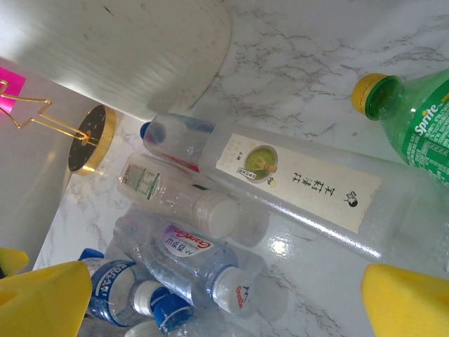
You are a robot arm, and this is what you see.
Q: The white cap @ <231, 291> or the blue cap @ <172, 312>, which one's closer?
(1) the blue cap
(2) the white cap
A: 2
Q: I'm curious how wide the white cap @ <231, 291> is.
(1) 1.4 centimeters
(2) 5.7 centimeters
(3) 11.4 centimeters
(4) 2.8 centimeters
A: 4
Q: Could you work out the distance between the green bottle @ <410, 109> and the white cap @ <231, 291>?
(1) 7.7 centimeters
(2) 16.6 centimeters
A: 2
